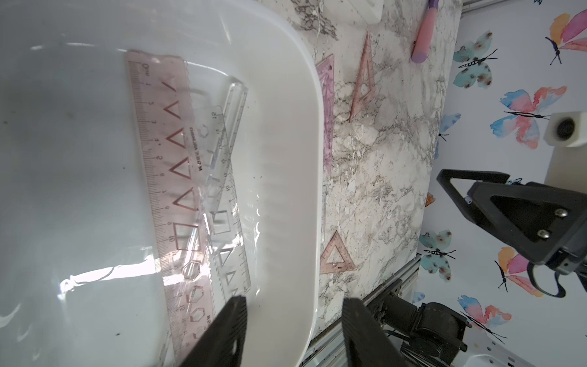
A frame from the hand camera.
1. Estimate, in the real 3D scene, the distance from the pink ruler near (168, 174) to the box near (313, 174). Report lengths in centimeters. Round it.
around 10 cm
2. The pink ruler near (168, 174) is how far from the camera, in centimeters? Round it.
around 14 cm
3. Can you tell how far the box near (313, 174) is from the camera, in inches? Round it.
around 6 in
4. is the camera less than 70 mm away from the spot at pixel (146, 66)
no
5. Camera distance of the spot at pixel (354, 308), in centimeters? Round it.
around 8 cm
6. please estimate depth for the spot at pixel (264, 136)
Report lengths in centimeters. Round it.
around 19 cm
